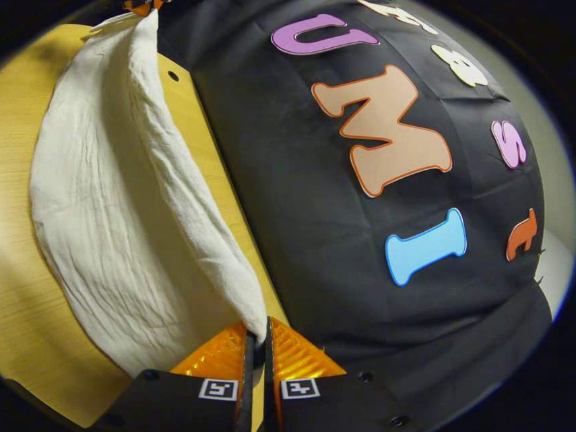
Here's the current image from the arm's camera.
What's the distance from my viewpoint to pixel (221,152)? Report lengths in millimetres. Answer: 603
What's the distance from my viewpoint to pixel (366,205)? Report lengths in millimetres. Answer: 526
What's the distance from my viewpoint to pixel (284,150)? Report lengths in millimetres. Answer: 536
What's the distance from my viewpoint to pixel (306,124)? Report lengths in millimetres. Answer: 510
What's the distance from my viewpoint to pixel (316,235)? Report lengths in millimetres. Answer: 552
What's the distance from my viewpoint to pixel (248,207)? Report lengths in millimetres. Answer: 590
